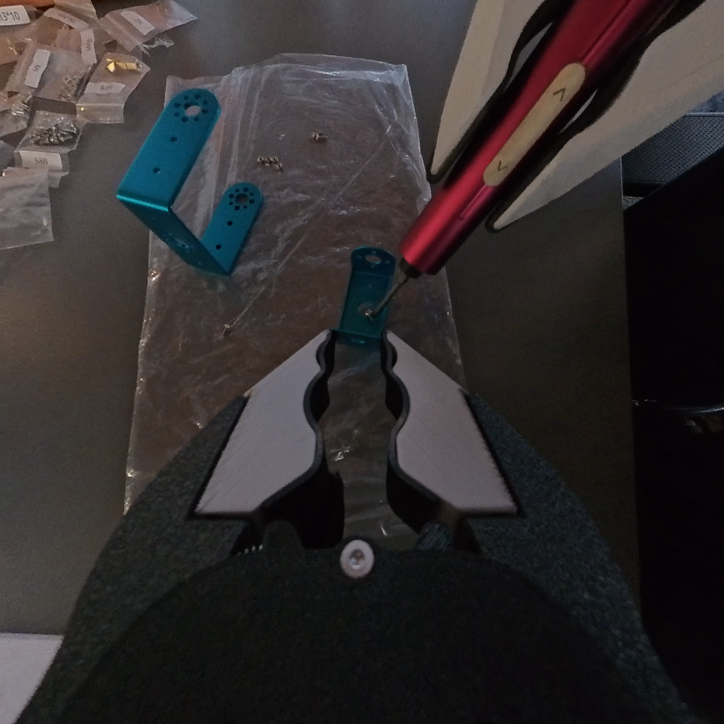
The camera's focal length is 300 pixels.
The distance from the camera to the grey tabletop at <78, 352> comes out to 17.2 cm.
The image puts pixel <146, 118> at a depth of 21.4 cm.
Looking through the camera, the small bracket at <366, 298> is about 16.3 cm away.
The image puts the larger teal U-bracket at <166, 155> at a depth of 13.3 cm.
